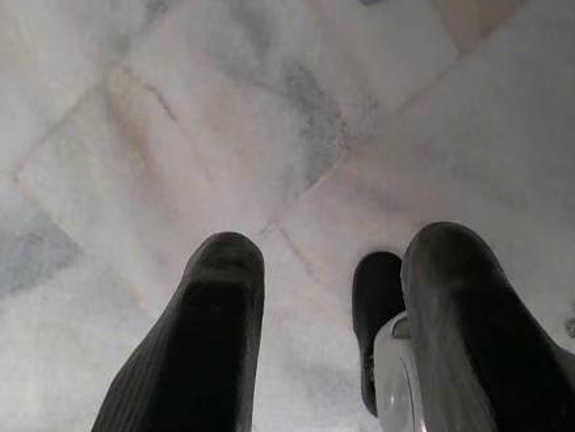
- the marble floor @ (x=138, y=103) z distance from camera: 660 mm.
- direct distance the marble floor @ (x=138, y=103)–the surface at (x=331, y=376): 407 mm.
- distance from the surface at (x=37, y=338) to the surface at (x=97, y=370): 88 mm.
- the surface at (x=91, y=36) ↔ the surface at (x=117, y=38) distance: 34 mm.
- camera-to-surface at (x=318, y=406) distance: 643 mm.
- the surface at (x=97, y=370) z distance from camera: 668 mm.
